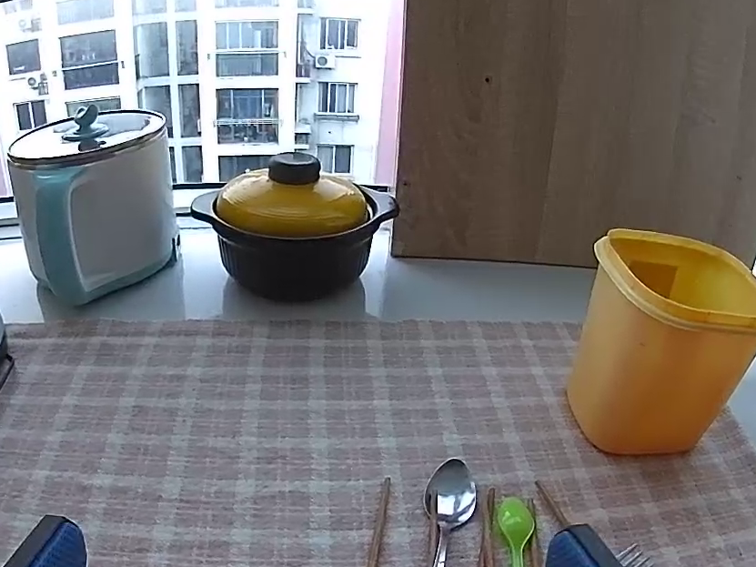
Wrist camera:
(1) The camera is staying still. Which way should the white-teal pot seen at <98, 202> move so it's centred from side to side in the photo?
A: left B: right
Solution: B
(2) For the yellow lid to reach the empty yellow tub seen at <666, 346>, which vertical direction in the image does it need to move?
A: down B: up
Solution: A
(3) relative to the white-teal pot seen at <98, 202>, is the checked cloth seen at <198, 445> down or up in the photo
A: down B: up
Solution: A
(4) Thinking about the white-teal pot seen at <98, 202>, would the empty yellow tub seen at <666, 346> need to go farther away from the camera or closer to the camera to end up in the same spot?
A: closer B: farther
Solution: B
